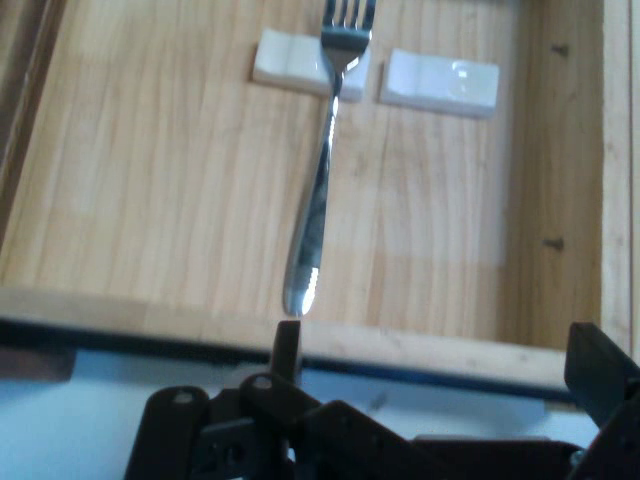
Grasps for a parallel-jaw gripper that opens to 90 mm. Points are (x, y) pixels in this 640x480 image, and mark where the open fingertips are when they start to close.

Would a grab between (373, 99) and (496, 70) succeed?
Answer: No

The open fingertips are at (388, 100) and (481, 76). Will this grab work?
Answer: No

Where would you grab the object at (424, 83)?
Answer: [[432, 125], [442, 52]]

